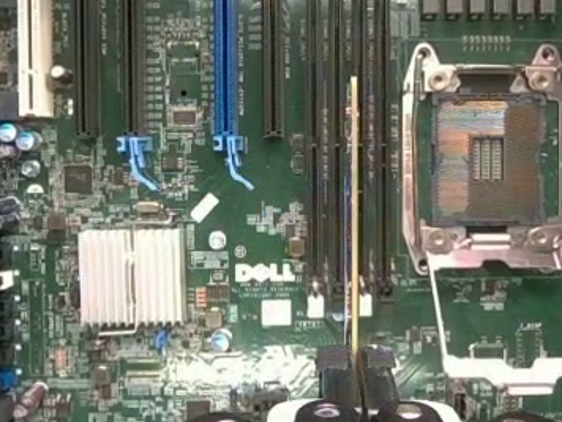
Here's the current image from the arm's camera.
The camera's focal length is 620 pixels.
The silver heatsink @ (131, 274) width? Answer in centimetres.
approximately 4.5 cm

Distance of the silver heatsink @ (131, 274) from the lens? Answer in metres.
approximately 0.272 m

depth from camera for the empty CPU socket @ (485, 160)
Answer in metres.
approximately 0.279 m

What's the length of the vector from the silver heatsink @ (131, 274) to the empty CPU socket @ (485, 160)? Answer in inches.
approximately 6.5 in

